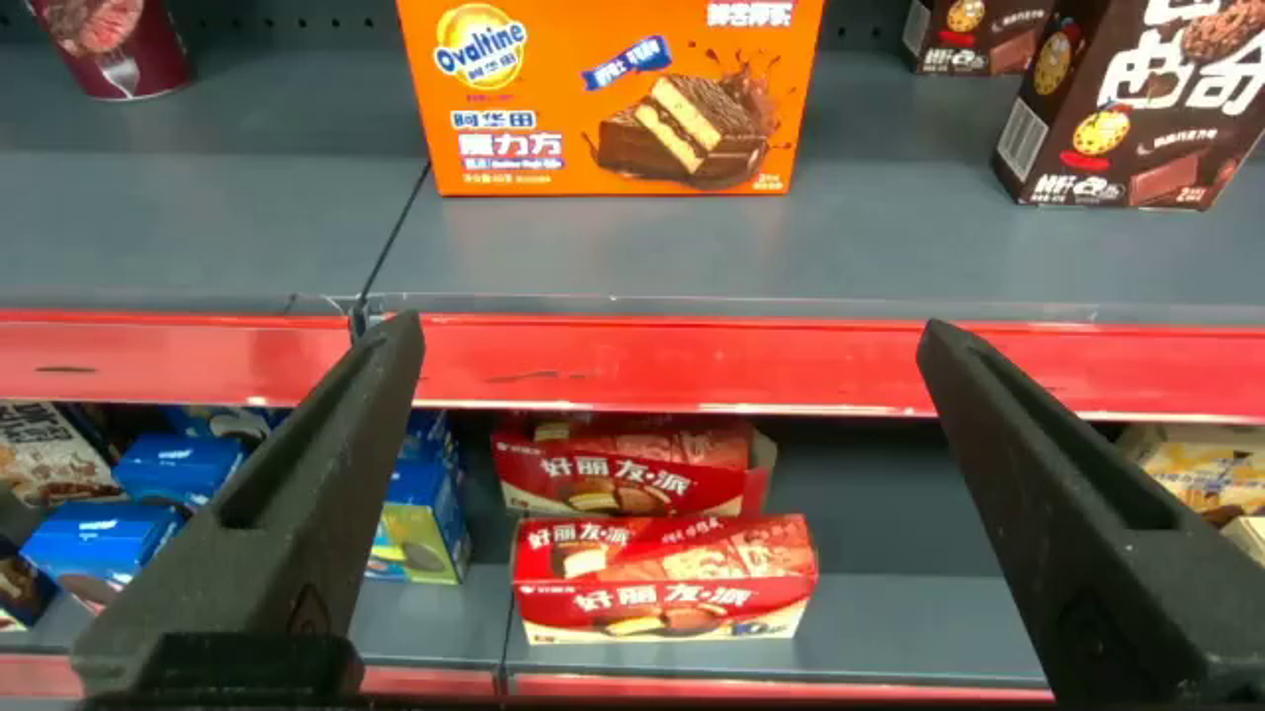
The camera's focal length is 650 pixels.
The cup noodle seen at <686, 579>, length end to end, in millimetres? Best guess, 233 millimetres.
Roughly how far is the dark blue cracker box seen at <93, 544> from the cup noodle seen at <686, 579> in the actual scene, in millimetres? Around 456 millimetres, point to point.
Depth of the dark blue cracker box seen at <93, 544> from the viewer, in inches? About 19 inches from the camera.
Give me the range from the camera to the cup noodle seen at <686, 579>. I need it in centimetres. I'd estimate 50 centimetres.
